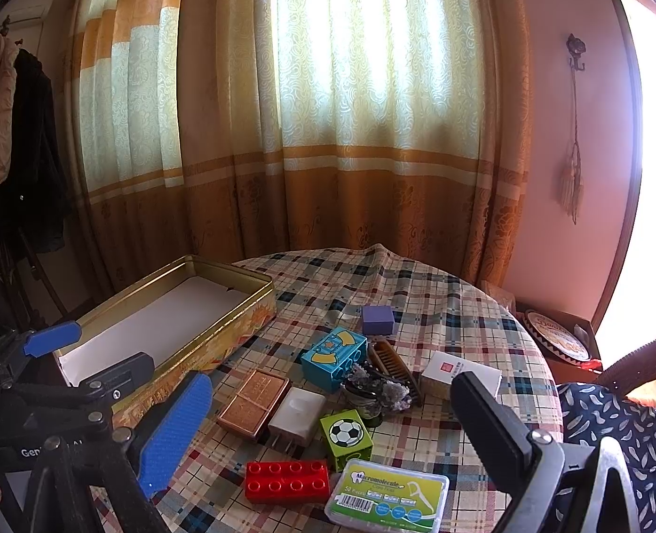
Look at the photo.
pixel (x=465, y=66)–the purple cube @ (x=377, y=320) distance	61.7 centimetres.
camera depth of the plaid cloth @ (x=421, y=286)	42.9 centimetres.
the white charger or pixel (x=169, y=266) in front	The white charger.
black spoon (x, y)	Not in the image.
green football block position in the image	(x=346, y=434)
